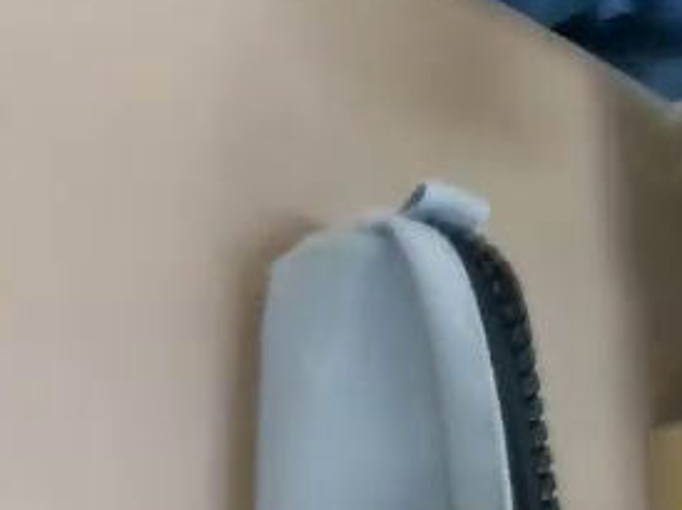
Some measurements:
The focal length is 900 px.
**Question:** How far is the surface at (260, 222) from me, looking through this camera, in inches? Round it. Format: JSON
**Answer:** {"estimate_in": 13}

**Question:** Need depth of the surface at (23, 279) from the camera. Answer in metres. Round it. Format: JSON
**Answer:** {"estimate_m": 0.27}

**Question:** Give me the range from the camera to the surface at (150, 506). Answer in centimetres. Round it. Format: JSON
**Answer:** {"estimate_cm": 27}

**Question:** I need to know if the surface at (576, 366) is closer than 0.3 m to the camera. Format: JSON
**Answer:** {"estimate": false}

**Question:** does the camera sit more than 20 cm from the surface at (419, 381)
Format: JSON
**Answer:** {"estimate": true}

